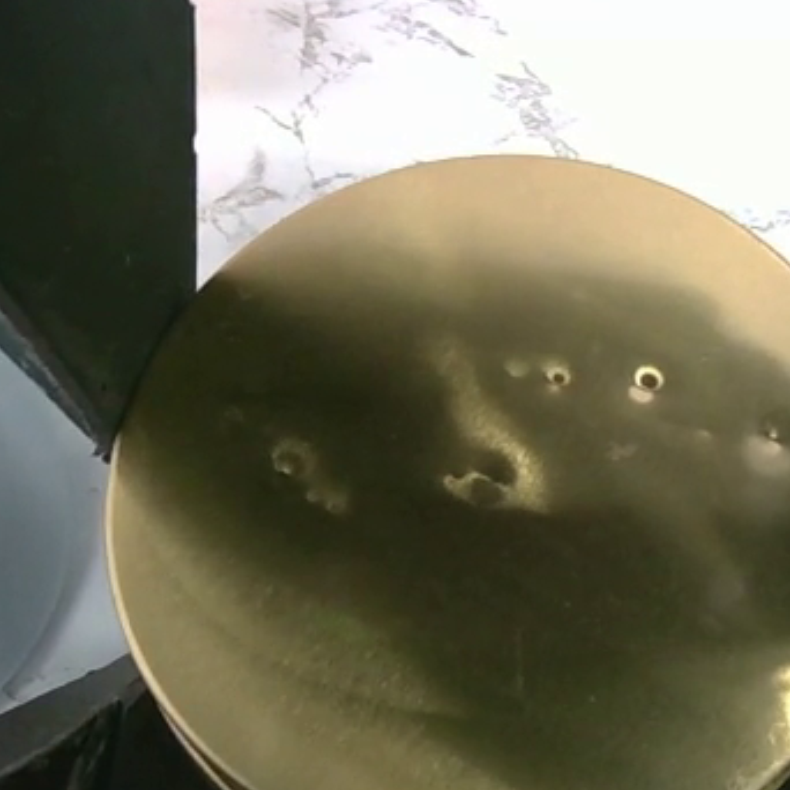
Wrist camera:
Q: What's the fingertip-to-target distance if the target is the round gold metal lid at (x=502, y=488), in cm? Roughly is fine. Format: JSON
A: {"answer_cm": 6}
